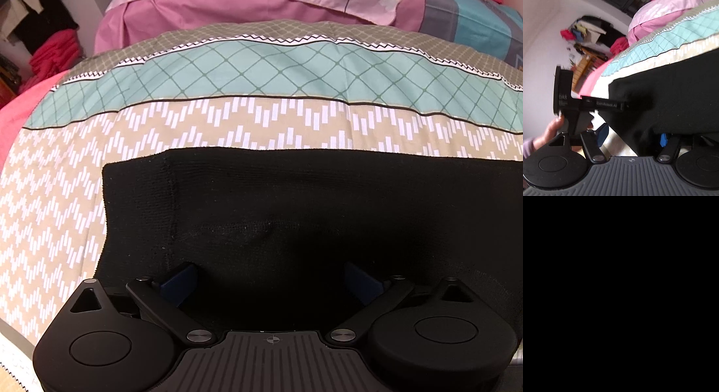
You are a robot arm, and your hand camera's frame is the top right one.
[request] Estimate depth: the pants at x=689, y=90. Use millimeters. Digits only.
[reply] 109
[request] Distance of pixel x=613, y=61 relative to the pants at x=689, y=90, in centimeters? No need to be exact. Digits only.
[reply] 53
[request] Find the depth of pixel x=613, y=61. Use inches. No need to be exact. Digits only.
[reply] 23
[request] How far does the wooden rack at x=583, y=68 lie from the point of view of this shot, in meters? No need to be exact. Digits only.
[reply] 1.74
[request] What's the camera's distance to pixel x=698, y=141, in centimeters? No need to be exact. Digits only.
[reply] 7
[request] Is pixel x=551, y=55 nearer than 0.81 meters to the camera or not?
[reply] No.
